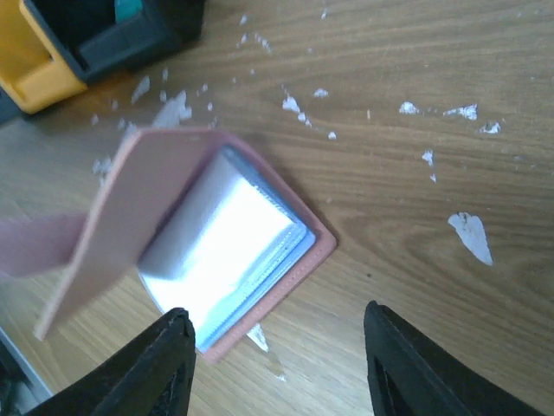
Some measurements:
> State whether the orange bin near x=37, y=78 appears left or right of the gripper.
left
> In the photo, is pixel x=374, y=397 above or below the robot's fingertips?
below
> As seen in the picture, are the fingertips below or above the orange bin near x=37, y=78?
below
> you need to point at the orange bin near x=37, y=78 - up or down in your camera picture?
up
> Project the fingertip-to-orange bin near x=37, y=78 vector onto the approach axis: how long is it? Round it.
10 in
